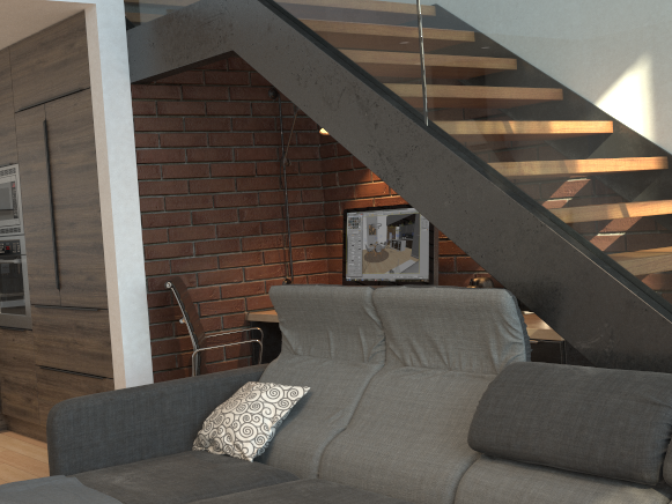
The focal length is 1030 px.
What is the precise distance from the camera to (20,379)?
249 inches

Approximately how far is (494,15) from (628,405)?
138cm

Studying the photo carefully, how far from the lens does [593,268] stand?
3.08 m

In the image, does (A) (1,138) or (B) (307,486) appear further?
(A) (1,138)

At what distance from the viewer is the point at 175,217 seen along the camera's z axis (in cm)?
540

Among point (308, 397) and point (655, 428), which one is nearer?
point (655, 428)

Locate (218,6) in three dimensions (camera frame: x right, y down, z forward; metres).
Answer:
(-0.53, -1.09, 4.55)

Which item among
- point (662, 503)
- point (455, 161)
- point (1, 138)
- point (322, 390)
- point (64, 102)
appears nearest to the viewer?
point (662, 503)

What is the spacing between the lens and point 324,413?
12.1 feet

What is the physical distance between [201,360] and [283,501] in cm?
201

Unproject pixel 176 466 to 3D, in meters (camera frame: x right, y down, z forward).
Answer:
(-0.56, 0.75, 3.58)

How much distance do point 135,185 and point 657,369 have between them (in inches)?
122

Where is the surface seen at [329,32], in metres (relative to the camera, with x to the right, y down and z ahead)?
(-0.03, -0.86, 4.03)

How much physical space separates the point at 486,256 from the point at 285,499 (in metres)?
1.04

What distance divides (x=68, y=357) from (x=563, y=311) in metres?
3.39

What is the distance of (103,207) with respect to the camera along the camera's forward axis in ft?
17.2

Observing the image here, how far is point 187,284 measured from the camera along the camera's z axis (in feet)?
17.8

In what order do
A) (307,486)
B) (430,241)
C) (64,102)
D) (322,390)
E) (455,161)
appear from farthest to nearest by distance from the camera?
(64,102) > (430,241) > (322,390) > (455,161) > (307,486)

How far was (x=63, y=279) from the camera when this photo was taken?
18.7 feet

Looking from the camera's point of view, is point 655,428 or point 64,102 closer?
point 655,428

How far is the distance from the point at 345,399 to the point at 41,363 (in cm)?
298

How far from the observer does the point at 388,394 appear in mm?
3523

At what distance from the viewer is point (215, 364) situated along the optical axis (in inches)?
218
